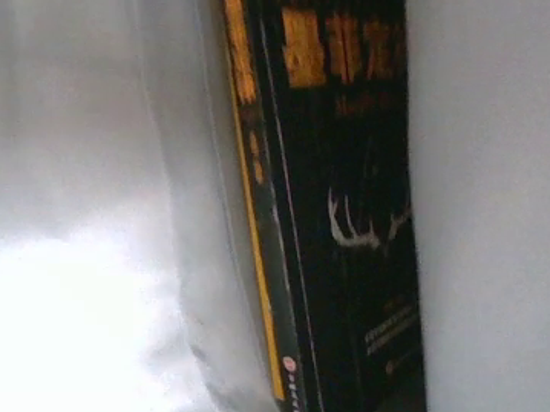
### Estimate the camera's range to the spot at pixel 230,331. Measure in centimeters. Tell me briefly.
The spot at pixel 230,331 sits 26.0 cm from the camera.

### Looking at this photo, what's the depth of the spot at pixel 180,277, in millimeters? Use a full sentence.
The camera sees the spot at pixel 180,277 at a depth of 252 mm.

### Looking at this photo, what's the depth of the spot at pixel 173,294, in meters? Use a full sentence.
From where the picture was taken, the spot at pixel 173,294 is about 0.250 m away.

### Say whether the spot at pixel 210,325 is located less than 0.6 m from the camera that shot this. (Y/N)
Y.

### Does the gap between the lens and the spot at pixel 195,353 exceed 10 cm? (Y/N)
Y.

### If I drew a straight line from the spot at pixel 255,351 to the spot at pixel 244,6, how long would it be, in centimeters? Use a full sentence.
The distance of the spot at pixel 255,351 from the spot at pixel 244,6 is about 14.0 cm.

